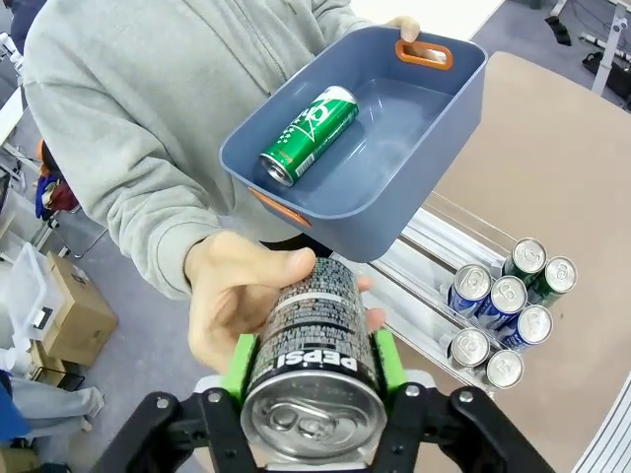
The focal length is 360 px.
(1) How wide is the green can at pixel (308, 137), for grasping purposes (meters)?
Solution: Looks like 0.050 m.
